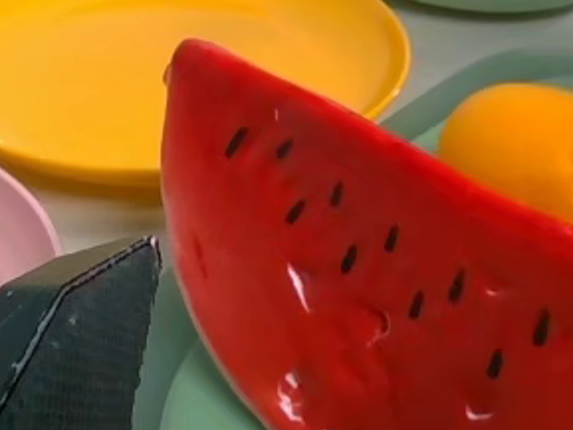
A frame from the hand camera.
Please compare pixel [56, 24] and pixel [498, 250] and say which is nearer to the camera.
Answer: pixel [498, 250]
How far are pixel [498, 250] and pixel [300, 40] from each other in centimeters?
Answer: 23.3
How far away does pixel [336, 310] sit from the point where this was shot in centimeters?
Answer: 15.2
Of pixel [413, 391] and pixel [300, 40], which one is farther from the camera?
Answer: pixel [300, 40]
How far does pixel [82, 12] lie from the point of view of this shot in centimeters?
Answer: 34.9
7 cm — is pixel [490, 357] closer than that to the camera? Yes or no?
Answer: no
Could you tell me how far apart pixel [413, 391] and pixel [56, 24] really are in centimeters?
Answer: 25.6
